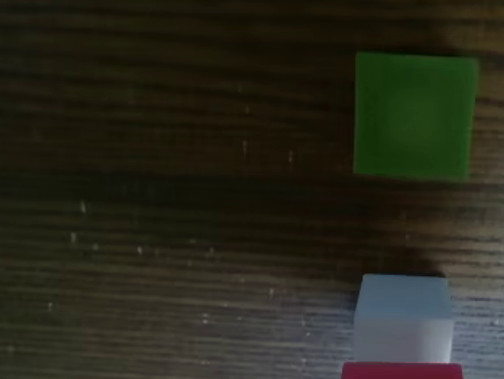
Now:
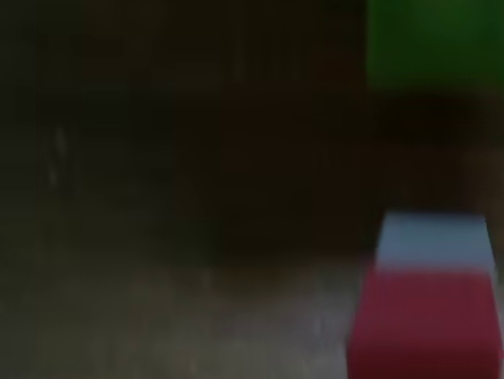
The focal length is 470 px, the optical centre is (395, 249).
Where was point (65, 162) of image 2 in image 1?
[85, 224]
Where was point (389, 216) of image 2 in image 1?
[367, 278]
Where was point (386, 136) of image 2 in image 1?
[364, 206]
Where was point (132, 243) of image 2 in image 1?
[139, 293]
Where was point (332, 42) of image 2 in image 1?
[322, 133]
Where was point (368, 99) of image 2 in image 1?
[350, 177]
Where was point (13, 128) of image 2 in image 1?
[41, 194]
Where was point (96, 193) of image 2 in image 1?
[110, 250]
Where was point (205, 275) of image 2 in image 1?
[204, 321]
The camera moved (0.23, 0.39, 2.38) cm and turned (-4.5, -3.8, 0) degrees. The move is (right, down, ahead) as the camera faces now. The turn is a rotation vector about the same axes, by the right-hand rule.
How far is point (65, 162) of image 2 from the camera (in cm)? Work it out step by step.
Match in image 1: (85, 224)
Lens distortion: small
Corrected for the turn = (85, 224) rotated by (4.5, 3.8, 0) degrees = (126, 188)
Disparity in x = 126 − 65 = 61 px
Pixels from centre = 126 − 395 = -269 px
Depth = (focal length × move right − pixels from centre × move ahead) ÷ disparity = (470 × 0.23 − (-269) × 2.38) ÷ 61 = (108.1 − (-640.22)) ÷ 61 = 748.32 ÷ 61 = 12.3 cm
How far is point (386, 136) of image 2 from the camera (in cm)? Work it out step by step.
Match in image 1: (364, 206)
Lens distortion: small
Corrected for the turn = (364, 206) rotated by (4.5, 3.8, 0) degrees = (395, 169)
Disparity in y = 169 − 136 = 33 px
Pixels from centre = 169 − 249 = -80 px
Depth = (focal length × move down − pixels from centre × move ahead) ÷ disparity = (470 × 0.39 − (-80) × 2.38) ÷ 33 = (183.3 − (-190.4)) ÷ 33 = 373.7 ÷ 33 = 11.3 cm
